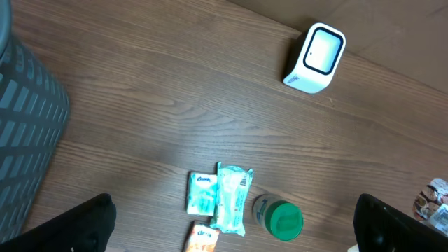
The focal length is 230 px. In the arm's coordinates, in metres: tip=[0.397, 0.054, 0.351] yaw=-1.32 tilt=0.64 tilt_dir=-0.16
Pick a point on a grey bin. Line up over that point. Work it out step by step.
Grey bin: pixel (35, 107)
Going straight down, the gripper lands at: (170, 165)
Error right in the image ~ -0.168 m
Error up in the image ~ 0.075 m
Image right, in the arm's axes = (cos(yaw), sin(yaw)) = (cos(-1.32), sin(-1.32)) = (0.248, -0.969)
Image up, in the arm's axes = (-sin(yaw), cos(yaw)) = (0.969, 0.248)
Move = error right * image right + error up * image up = -0.168 * (0.248, -0.969) + 0.075 * (0.969, 0.248) = (0.031, 0.181) m
New position = tip + move = (0.397, 0.054) + (0.031, 0.181) = (0.428, 0.235) m
Length of the move = sqrt(0.031**2 + 0.181**2) = 0.184 m
Already lined up (within 0.02 m)? 0.184 >= 0.02, so no
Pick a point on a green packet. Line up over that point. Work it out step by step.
Green packet: pixel (203, 182)
Going straight down, the gripper lands at: (170, 165)
Error right in the image ~ 0.058 m
Error up in the image ~ -0.028 m
Image right, in the arm's axes = (cos(yaw), sin(yaw)) = (cos(-1.32), sin(-1.32)) = (0.248, -0.969)
Image up, in the arm's axes = (-sin(yaw), cos(yaw)) = (0.969, 0.248)
Move = error right * image right + error up * image up = 0.058 * (0.248, -0.969) + (-0.028) * (0.969, 0.248) = (-0.013, -0.063) m
New position = tip + move = (0.397, 0.054) + (-0.013, -0.063) = (0.384, -0.009) m
Length of the move = sqrt((-0.013)**2 + (-0.063)**2) = 0.064 m
Already lined up (within 0.02 m)? 0.064 >= 0.02, so no
